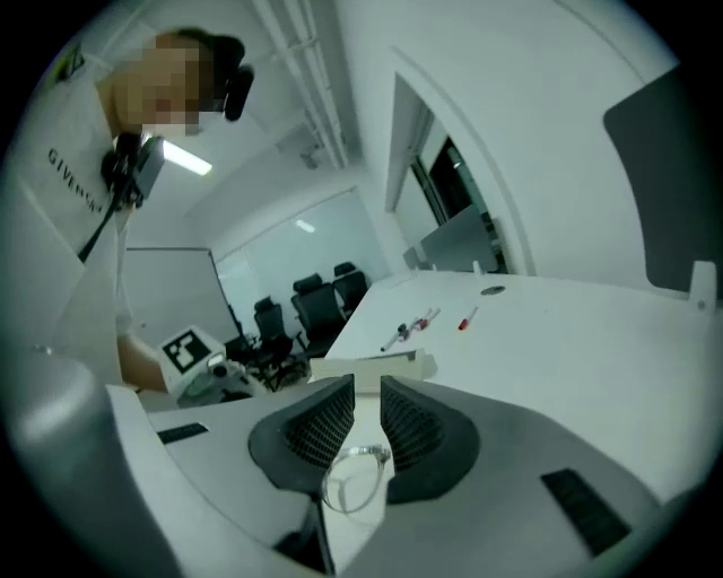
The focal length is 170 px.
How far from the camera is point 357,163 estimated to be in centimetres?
261.6

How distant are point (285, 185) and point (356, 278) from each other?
220.7 centimetres

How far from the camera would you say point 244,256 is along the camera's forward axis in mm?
2917

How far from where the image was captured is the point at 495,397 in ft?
0.430

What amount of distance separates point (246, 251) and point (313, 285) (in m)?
2.015

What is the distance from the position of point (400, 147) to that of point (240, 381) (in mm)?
1667

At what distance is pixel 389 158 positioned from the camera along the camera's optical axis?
4.196ft

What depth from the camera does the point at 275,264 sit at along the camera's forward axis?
9.517 feet

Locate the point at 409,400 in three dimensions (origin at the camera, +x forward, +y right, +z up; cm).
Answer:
(7.4, 2.2, -5.4)

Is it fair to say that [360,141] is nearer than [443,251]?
No

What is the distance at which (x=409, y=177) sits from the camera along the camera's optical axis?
149.2 cm

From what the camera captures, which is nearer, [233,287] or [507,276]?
[507,276]

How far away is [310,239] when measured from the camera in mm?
2827

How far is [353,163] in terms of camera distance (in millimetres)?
2621

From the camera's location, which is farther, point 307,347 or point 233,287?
point 233,287

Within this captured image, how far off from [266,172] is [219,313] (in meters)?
2.928

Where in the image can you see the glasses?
(353, 480)

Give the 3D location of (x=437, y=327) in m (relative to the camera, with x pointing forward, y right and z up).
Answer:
(0.344, 0.158, -0.081)
